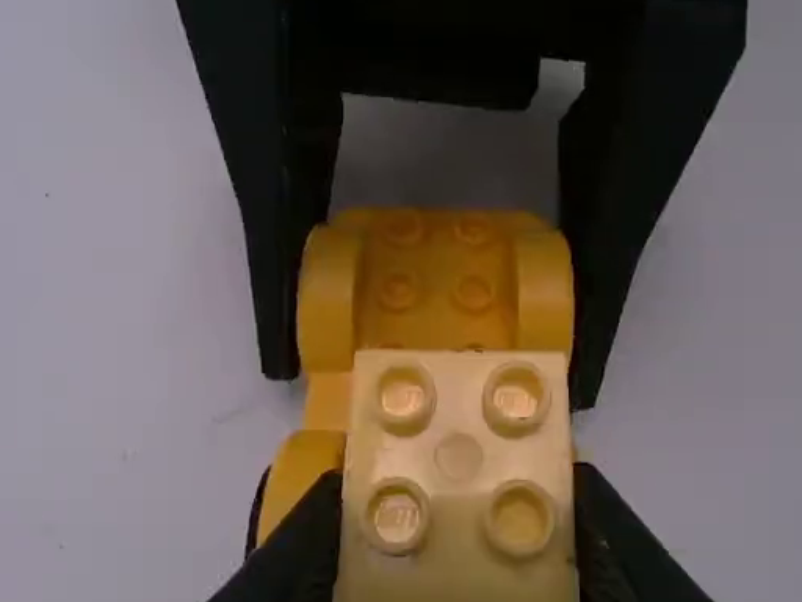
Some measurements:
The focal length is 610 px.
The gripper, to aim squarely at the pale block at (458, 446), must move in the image up.
